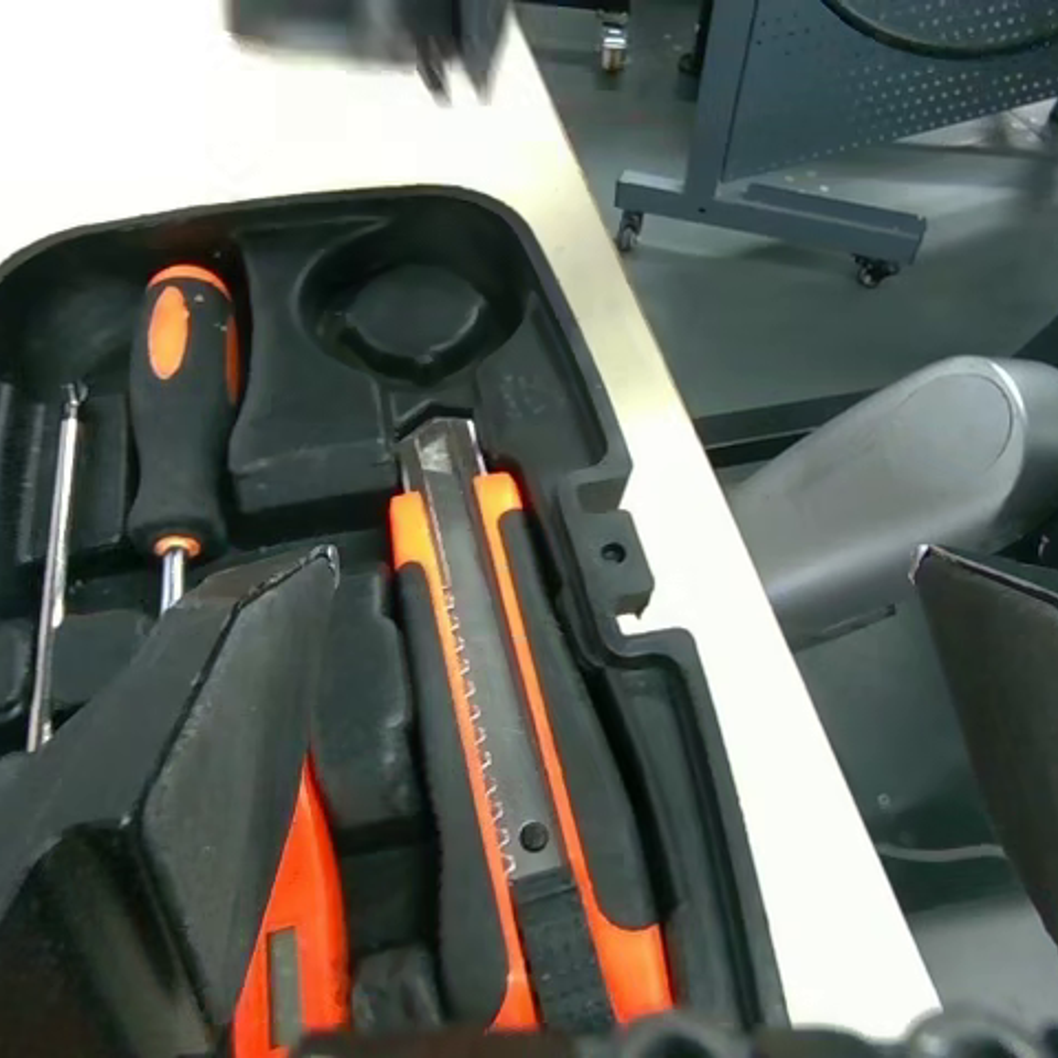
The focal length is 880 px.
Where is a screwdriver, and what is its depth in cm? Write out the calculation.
Position in the image: (184, 386)
Edge pixels: (135, 438), (225, 438)
Span in pixels = 225 - 135 = 90 px
Actual span ≈ 1.9 cm
Depth = focal length · actual span / span in pixels = 880 · 1.9 / 90 = 18.6 cm
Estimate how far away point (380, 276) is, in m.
0.229
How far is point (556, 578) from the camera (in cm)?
17.7
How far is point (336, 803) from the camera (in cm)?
15.5
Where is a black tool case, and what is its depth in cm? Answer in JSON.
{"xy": [393, 309], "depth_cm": 22.2}
